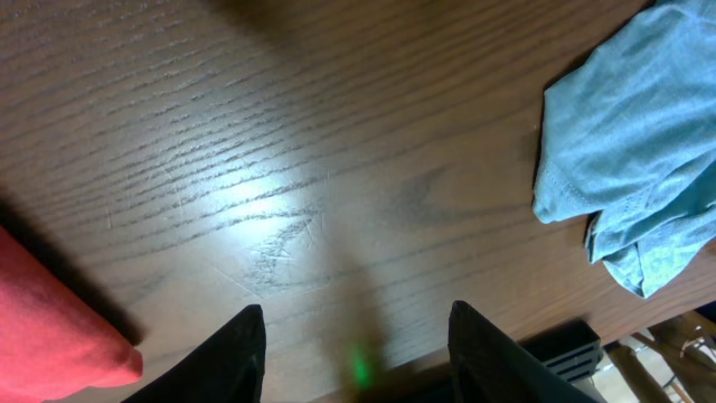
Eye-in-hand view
1. Would a gripper nudging the red cloth seen at 65,353 straight to the image's vertical midline push it left or right?
Right.
2. Where would you grab the pale blue garment seen at 628,169, its left or right side, to pull it out toward the nearest side edge of the image?
Right.
